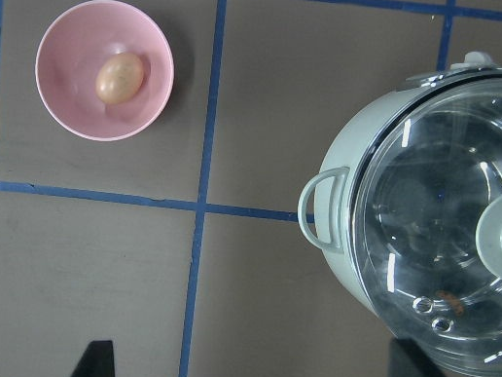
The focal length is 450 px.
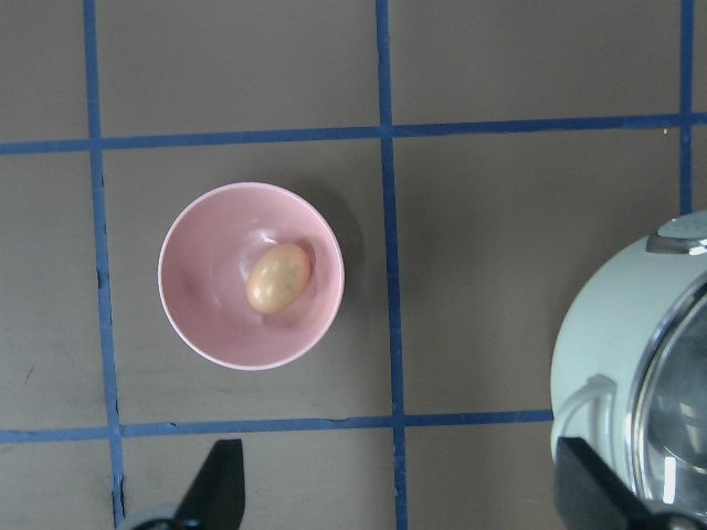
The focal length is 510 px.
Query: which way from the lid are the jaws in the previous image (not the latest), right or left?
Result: left
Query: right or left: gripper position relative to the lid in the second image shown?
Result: left
